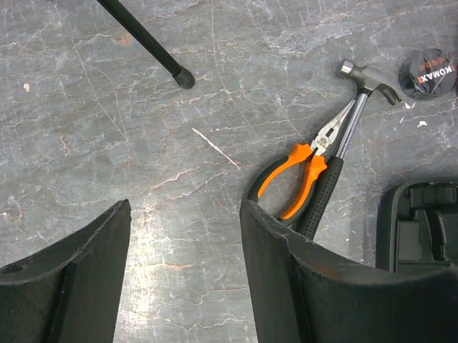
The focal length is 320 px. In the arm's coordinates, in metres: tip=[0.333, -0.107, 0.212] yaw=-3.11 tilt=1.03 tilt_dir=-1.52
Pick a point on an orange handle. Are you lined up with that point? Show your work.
Orange handle: at (316, 166)
Going straight down, the gripper lands at: (192, 212)
Offset right in the image ≈ 0.130 m
Offset up in the image ≈ 0.048 m
Image right, in the arm's axes = (cos(yaw), sin(yaw)) = (cos(-3.11), sin(-3.11)) = (-1.000, -0.032)
Image up, in the arm's axes = (-sin(yaw), cos(yaw)) = (0.032, -1.000)
Move = offset right × image right + offset up × image up = 0.130 × (-1.000, -0.032) + 0.048 × (0.032, -1.000) = (-0.128, -0.052) m
Target = tip + move = (0.333, -0.107) + (-0.128, -0.052) = (0.205, -0.159) m
Length of the move = √((-0.128)² + (-0.052)²) = 0.138 m
Lined up (within 0.02 m)? 0.138 ≥ 0.02, so no
